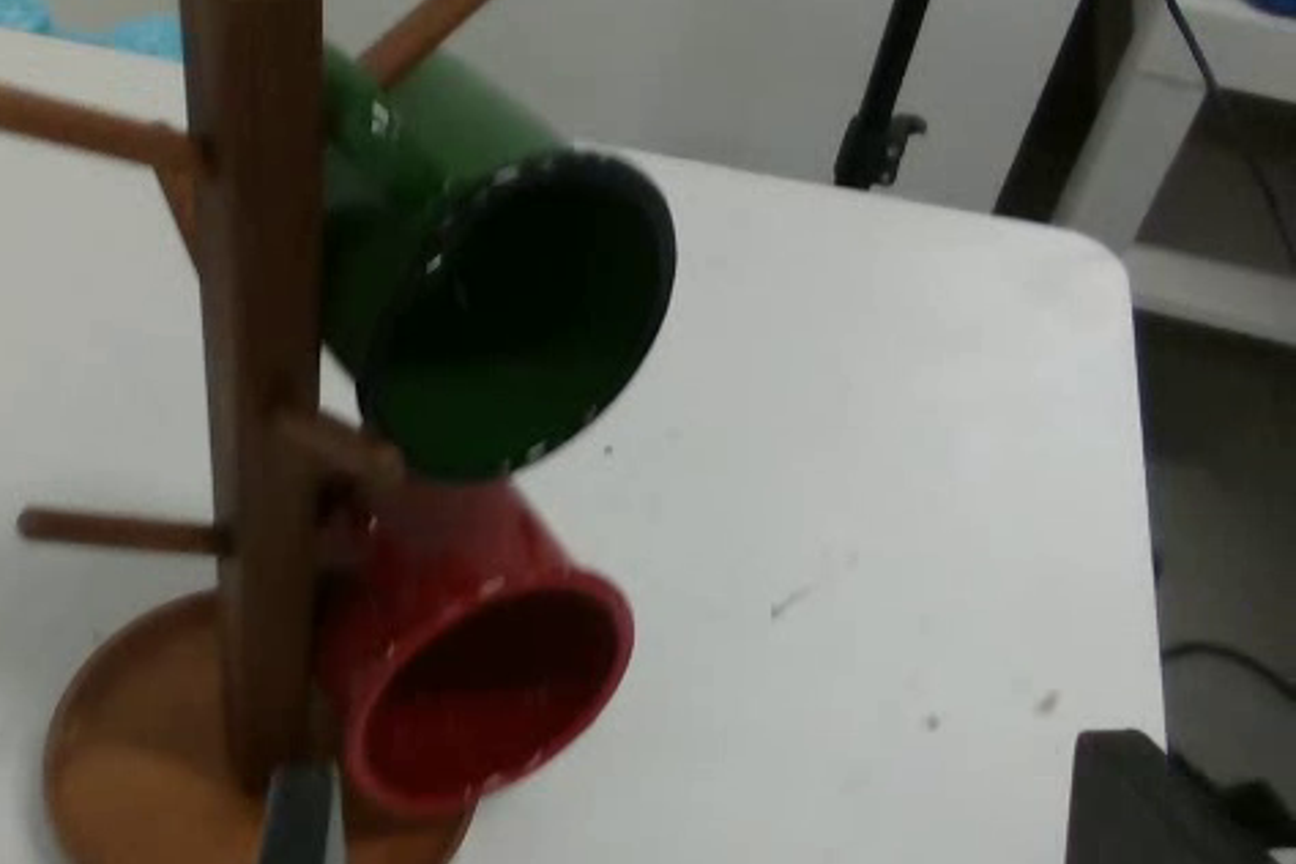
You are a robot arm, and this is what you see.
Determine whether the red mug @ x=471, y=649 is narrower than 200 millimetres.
Yes.
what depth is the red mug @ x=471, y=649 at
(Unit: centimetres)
55.7 centimetres.
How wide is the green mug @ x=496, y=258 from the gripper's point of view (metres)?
0.086 metres.
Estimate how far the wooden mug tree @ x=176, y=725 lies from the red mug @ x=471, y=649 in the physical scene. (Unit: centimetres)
10.5 centimetres.
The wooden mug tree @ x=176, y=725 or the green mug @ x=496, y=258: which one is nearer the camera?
The green mug.
